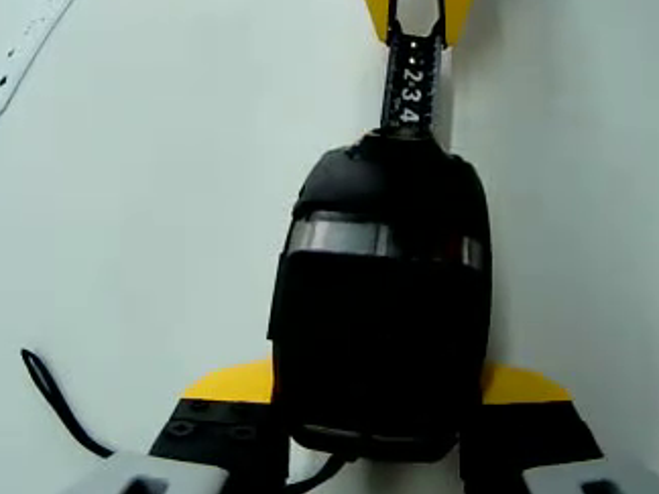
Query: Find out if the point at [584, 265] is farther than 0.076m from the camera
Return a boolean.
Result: true
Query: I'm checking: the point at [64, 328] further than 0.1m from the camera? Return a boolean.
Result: true
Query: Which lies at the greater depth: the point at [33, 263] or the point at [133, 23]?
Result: point at [133, 23]
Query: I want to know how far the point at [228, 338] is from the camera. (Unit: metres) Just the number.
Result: 0.167
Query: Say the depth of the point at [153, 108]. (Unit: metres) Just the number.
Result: 0.213
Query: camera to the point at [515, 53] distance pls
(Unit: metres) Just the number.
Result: 0.192
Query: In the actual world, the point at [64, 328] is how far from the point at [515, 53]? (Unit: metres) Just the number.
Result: 0.267
